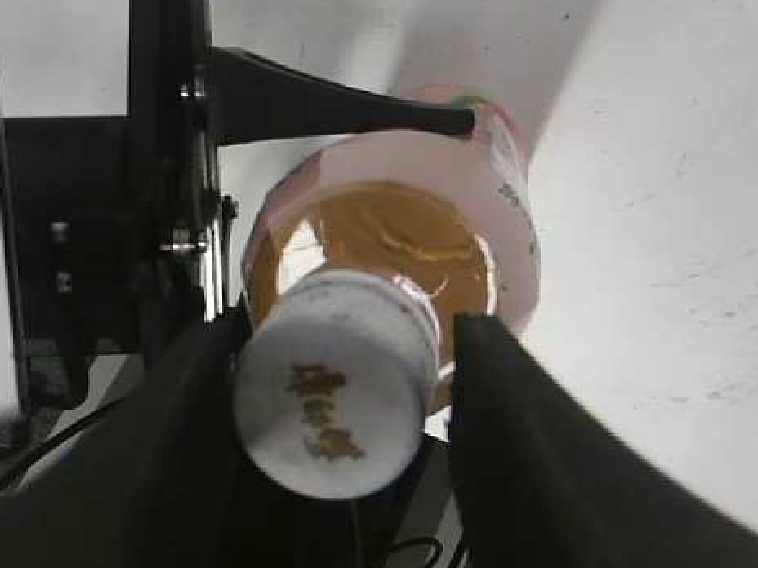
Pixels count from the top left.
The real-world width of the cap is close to three centimetres.
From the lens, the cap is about eleven centimetres away.
